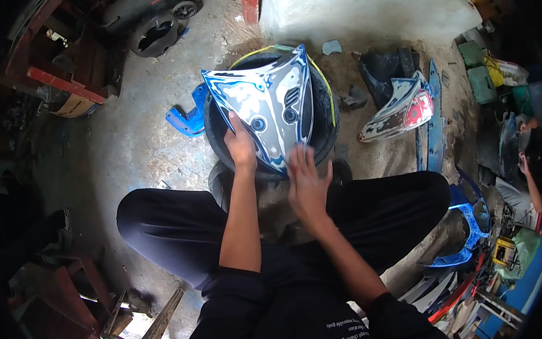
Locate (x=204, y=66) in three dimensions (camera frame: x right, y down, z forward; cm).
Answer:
(-27.4, -43.0, 68.2)

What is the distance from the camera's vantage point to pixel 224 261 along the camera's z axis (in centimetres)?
32.5

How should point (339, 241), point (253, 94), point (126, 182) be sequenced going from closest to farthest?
point (339, 241) → point (253, 94) → point (126, 182)

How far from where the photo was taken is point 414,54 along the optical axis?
567 millimetres

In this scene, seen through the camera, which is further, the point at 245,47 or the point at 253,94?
the point at 245,47

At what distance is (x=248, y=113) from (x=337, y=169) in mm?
465

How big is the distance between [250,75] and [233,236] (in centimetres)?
33.7

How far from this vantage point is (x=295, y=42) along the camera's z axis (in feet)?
2.016

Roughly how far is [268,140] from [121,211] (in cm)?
33.9

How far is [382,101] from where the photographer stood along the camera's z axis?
0.676 metres

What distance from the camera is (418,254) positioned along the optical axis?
745 mm

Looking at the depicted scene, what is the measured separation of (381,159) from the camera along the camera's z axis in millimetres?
711

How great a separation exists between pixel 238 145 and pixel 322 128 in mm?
236

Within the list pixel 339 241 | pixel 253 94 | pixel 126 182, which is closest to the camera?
pixel 339 241

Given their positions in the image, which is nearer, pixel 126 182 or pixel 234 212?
pixel 234 212

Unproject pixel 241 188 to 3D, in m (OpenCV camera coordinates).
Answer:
(-0.058, 0.037, 0.375)

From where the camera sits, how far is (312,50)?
2.182ft

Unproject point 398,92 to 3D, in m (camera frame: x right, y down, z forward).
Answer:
(0.475, -0.287, 0.557)

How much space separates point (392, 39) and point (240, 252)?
1060 mm

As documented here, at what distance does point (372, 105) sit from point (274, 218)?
614 millimetres

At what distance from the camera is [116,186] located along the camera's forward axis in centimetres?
67.1

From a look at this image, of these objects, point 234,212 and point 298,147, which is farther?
point 298,147

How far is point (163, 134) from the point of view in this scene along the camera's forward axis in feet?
2.253
